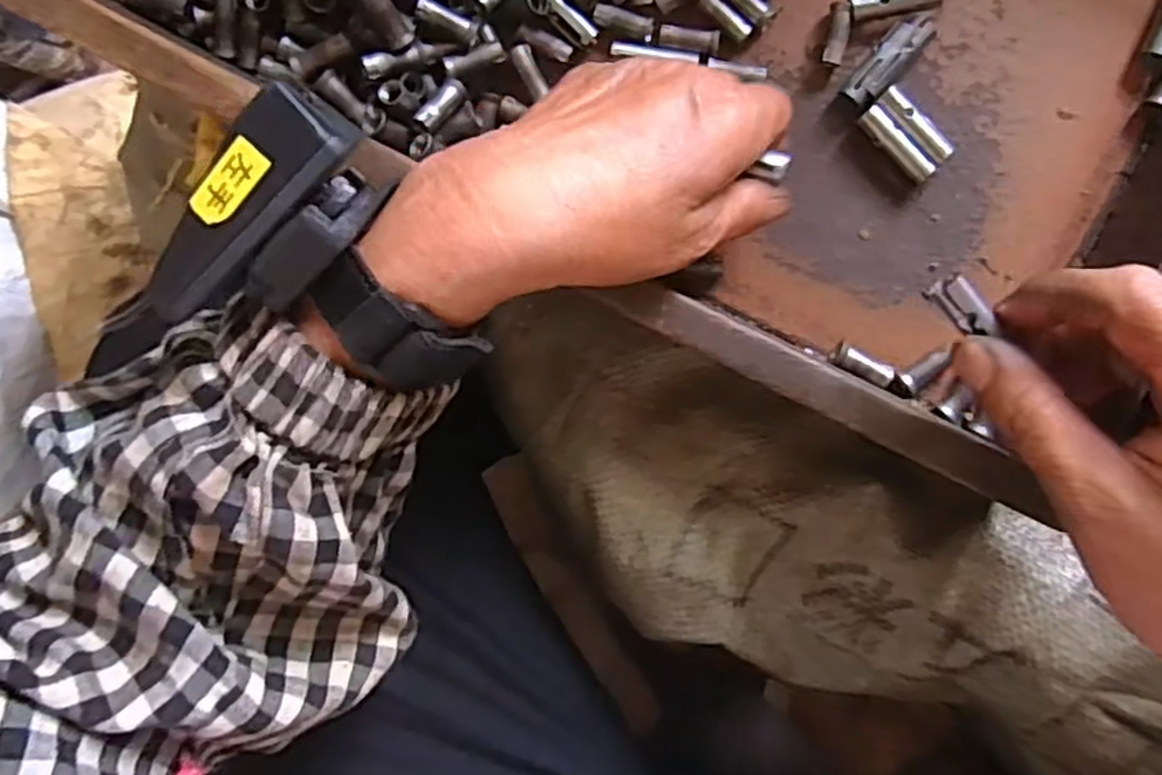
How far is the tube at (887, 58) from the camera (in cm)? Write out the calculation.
Opposite edges: (927, 16), (853, 107)
Actual span: about 4.8 cm
Span in the image = sqrt((927 - 853)^2 + (107 - 16)^2) = 117 px
Focal length: about 800 px
Depth = focal length * actual span / span in the image = 800 * 4.8 / 117 = 32.8 cm
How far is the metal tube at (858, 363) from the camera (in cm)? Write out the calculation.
Opposite edges: (831, 351), (892, 381)
Actual span: about 2.8 cm
Span in the image = sqrt((892 - 831)^2 + (381 - 351)^2) = 68 px
Depth = focal length * actual span / span in the image = 800 * 2.8 / 68 = 32.9 cm
